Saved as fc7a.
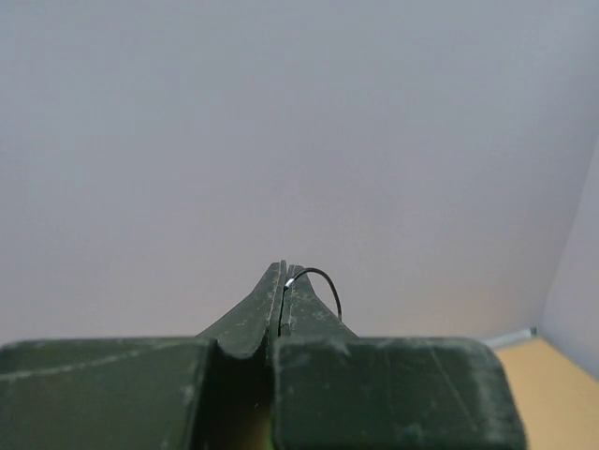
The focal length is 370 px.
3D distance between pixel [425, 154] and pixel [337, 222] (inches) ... 7.7
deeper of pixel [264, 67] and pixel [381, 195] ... pixel [381, 195]
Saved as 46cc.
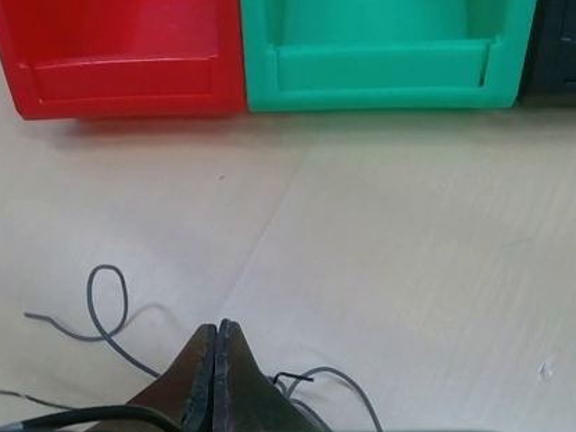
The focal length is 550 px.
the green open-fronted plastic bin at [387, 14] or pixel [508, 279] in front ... pixel [508, 279]
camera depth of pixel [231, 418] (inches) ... 3.1
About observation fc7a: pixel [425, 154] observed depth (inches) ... 25.3
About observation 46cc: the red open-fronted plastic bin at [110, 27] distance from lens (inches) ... 12.8
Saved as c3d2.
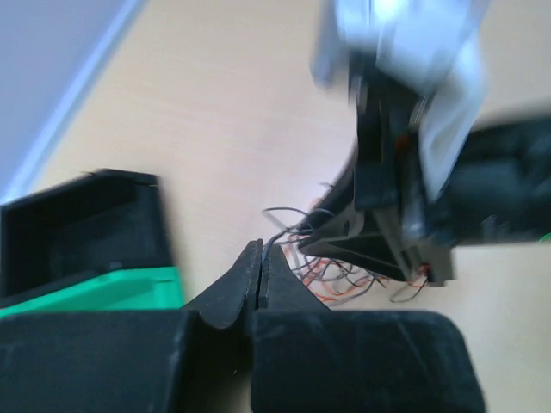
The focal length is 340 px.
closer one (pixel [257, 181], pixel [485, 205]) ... pixel [485, 205]
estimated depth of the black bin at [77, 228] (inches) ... 17.6
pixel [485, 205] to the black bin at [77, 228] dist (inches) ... 18.5
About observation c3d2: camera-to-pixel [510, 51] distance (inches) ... 17.4
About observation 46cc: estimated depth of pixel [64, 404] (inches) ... 9.4
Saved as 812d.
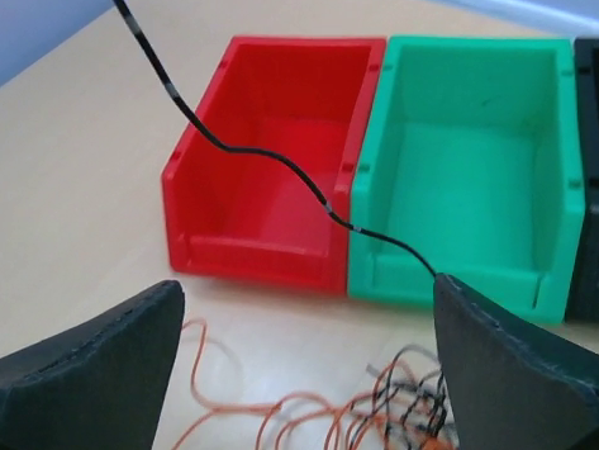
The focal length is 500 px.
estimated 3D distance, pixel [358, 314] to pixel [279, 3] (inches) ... 15.0
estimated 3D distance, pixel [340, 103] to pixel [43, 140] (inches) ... 11.3
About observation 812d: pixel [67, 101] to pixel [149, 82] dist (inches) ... 3.4
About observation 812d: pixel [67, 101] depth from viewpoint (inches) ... 20.1
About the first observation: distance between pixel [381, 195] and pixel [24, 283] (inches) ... 22.7
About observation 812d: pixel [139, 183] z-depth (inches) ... 16.7
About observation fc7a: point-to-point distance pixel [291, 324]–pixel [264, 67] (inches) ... 19.1
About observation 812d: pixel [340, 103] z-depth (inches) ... 15.7
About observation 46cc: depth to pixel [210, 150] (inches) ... 11.4
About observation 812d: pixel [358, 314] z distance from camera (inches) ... 12.6
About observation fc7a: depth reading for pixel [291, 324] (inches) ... 3.3
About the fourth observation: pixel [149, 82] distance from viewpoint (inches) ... 19.9
